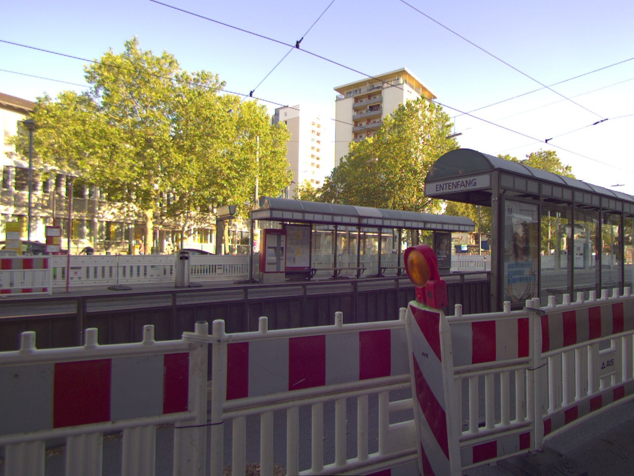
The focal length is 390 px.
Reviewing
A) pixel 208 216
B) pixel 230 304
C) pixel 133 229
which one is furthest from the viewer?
pixel 208 216

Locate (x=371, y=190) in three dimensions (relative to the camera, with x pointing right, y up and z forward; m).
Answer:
(6.96, 5.71, 48.69)

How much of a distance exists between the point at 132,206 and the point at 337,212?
2507 cm

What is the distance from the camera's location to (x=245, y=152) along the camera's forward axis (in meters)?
32.6

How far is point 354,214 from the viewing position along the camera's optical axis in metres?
15.6

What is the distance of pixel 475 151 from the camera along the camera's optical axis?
22.2ft

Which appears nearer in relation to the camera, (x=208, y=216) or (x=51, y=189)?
(x=51, y=189)

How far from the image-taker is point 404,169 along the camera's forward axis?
148 feet

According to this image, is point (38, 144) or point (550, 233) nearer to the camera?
point (550, 233)

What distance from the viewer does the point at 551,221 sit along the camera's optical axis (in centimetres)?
751

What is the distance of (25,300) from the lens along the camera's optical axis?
10.2 feet

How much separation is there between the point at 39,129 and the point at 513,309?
29.1 m

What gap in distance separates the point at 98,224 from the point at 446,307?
41062mm

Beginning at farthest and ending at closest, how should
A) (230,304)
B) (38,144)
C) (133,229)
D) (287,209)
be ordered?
(133,229) > (38,144) > (287,209) > (230,304)

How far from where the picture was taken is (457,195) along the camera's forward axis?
8.44 meters

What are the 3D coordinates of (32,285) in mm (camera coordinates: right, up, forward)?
(-6981, -1127, 10024)

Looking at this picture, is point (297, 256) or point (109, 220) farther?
point (109, 220)

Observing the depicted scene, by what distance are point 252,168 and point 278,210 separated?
21.3 meters

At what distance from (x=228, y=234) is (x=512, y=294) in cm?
4965

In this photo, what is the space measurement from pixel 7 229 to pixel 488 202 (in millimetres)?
17307

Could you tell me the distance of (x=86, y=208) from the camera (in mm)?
35995

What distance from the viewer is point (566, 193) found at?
7795mm

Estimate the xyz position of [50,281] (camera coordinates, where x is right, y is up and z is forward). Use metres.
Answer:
(-7.70, -1.22, 11.77)
